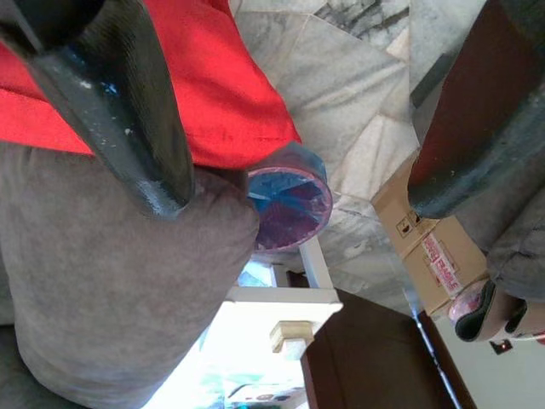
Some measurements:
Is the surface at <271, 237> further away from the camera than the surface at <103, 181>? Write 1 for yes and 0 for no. 1
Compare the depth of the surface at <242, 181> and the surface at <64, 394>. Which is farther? The surface at <64, 394>.
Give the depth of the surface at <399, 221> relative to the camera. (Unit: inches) 40.6 in.
